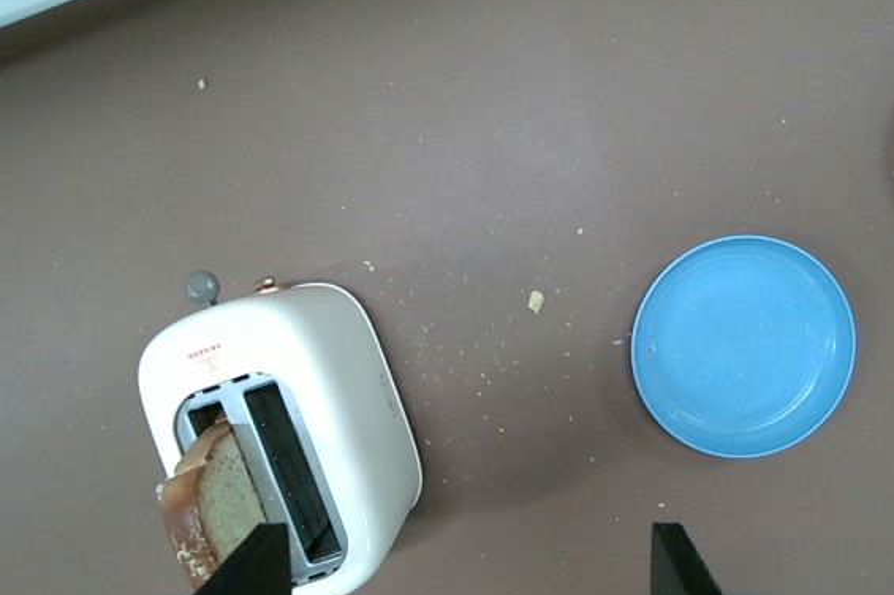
The toaster stays where it is. Does the blue plate seen at column 744, row 329 need to be moved left or right to reach it? left
Does the blue plate seen at column 744, row 329 stay within the width that fits between gripper fingers opened to 50 cm? yes
